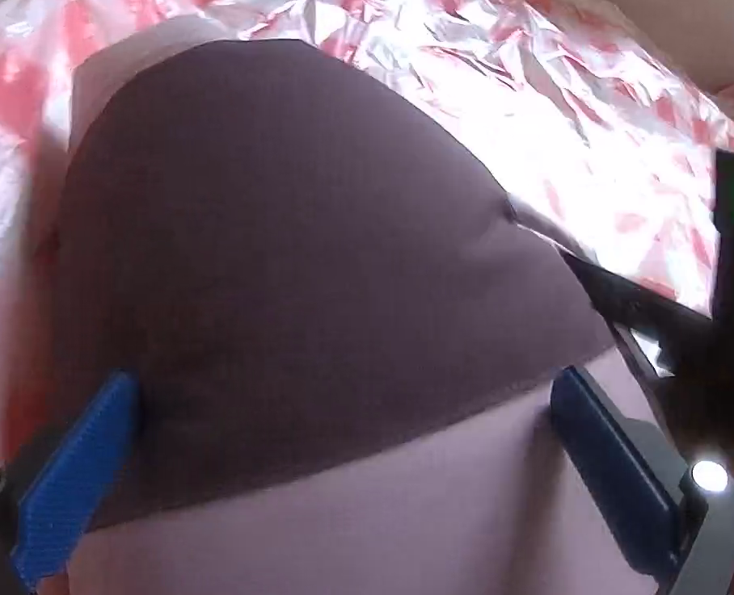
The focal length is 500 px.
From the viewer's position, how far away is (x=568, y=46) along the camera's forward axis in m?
0.668

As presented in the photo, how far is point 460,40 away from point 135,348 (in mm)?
599

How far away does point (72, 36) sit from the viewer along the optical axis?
0.225m

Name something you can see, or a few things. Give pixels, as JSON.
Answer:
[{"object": "purple jacket", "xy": [279, 277]}]

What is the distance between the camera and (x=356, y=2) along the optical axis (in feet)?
1.684

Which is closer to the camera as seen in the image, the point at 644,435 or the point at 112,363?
the point at 644,435

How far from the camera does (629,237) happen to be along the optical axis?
0.454 metres

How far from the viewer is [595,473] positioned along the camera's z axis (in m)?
0.093

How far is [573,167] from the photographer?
0.502 meters

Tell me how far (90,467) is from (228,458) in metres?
0.030

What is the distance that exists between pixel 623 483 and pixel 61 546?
10.3cm

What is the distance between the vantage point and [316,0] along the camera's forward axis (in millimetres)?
487

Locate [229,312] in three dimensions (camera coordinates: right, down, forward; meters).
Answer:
(-0.032, 0.004, 0.113)

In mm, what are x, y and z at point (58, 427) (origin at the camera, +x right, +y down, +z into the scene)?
(-60, 28, 83)

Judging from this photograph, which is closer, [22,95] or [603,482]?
[603,482]

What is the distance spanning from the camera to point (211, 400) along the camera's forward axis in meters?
0.107

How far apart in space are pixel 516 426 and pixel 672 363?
0.446ft

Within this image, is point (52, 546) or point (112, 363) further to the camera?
point (112, 363)
